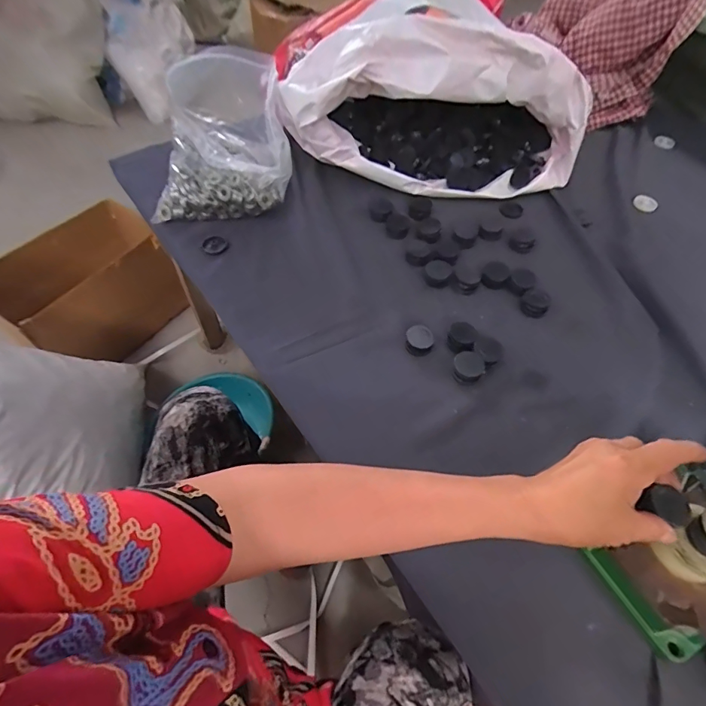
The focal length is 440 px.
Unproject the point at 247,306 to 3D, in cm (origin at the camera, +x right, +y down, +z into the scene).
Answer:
(-13.1, -5.7, 53.9)

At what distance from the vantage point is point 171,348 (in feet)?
3.502

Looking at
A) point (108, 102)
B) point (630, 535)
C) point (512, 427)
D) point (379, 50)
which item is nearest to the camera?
point (630, 535)

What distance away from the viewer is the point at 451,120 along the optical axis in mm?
728

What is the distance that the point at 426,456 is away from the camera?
17.27 inches

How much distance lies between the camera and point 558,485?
32.9 cm

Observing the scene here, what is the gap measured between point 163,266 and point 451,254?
27.71 inches

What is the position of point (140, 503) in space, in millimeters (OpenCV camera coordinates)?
(-127, 90, 261)

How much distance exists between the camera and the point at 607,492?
0.317m

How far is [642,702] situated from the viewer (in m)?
0.327

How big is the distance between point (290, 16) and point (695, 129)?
6.128 ft

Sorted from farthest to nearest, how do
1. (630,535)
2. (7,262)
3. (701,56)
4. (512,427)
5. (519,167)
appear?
(7,262) > (701,56) > (519,167) > (512,427) > (630,535)

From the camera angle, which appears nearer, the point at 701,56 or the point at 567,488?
the point at 567,488

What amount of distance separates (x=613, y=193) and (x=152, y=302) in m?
0.981

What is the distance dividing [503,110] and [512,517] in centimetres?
70.1

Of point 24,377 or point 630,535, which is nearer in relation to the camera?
point 630,535

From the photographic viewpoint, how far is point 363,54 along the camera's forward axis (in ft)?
1.974

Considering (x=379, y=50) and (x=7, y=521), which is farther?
(x=379, y=50)

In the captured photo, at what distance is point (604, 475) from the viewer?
1.046ft

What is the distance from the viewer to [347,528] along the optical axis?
329 millimetres

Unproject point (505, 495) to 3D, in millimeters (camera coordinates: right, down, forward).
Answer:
(117, 109, 334)

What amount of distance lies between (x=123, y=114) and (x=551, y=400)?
1.889 metres

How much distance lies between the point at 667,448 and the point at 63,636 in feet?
1.273
